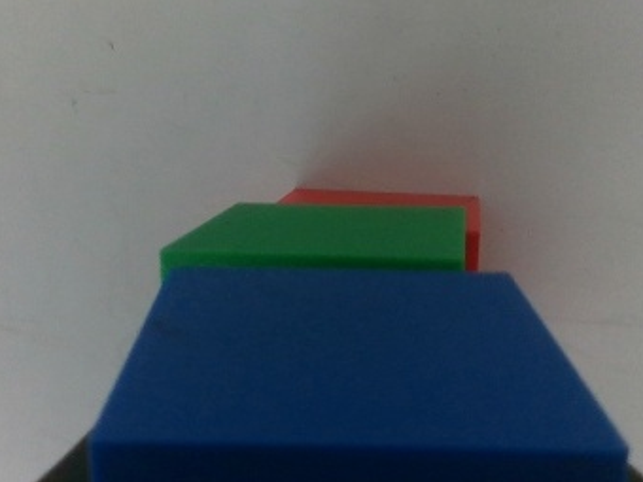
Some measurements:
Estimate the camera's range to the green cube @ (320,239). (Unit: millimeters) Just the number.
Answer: 158
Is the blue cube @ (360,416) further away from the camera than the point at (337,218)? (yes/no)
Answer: No.
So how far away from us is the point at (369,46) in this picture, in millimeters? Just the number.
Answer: 225
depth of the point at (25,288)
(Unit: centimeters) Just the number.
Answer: 24.7
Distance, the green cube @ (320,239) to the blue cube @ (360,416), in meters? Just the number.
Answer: 0.071
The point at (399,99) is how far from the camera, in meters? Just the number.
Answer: 0.226
